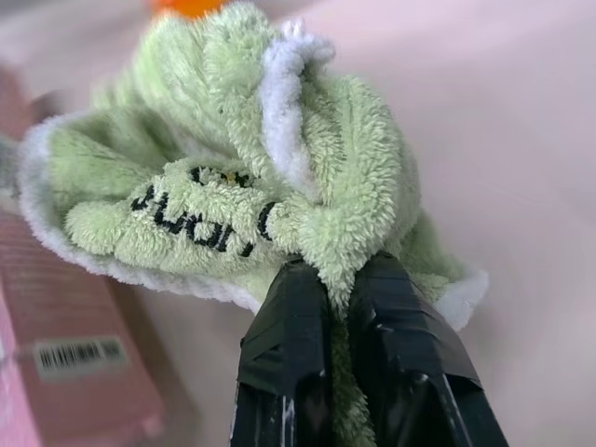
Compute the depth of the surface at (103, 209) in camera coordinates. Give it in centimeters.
About 9.7 cm from the camera.

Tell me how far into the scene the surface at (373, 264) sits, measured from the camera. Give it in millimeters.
Roughly 73 mm from the viewpoint.

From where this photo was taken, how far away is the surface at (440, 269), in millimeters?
Estimated at 107 mm.

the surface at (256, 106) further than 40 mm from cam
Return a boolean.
true

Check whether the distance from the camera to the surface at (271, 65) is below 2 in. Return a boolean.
false

